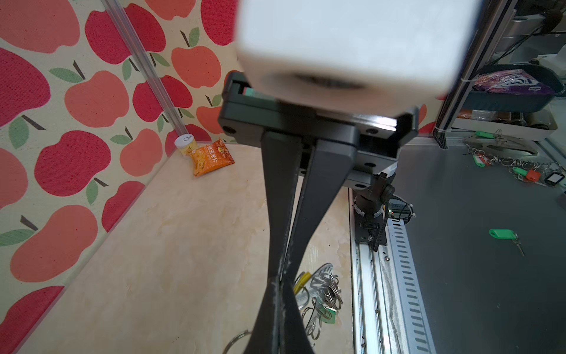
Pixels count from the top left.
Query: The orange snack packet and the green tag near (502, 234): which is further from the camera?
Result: the orange snack packet
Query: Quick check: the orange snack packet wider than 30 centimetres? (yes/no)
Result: no
